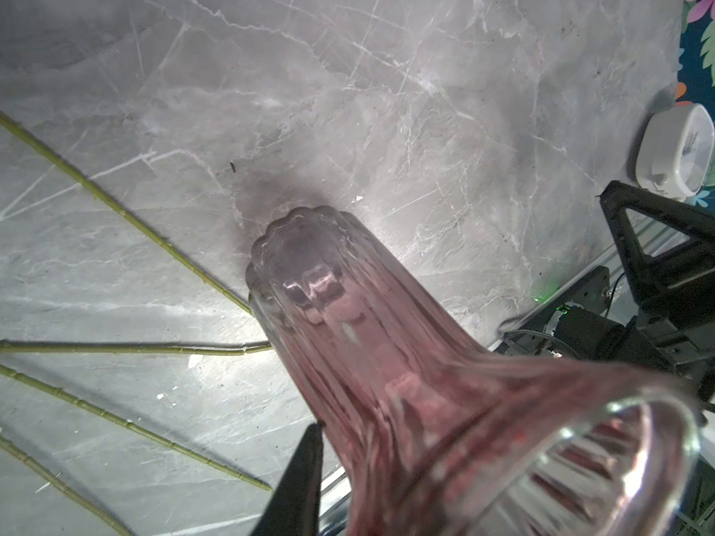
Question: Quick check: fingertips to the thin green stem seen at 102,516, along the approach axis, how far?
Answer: Ignoring sideways offset, the thin green stem seen at 102,516 is ahead of the fingertips along the gripper's axis by 2.8 in.

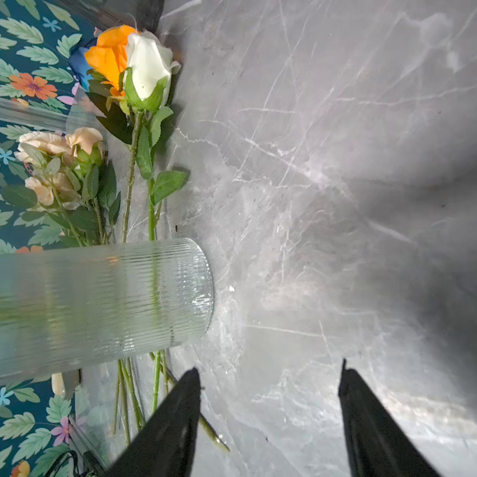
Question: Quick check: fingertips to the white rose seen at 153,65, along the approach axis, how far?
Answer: Ignoring sideways offset, the white rose seen at 153,65 is ahead of the fingertips along the gripper's axis by 8.5 in.

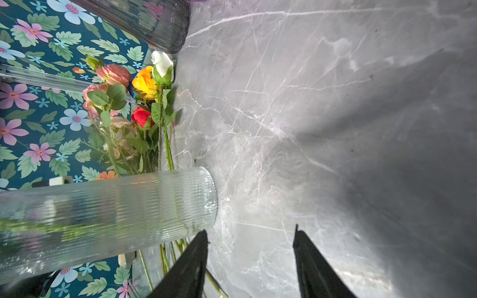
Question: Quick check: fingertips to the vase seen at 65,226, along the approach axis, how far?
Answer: Ignoring sideways offset, the vase seen at 65,226 is ahead of the fingertips along the gripper's axis by 1.5 in.

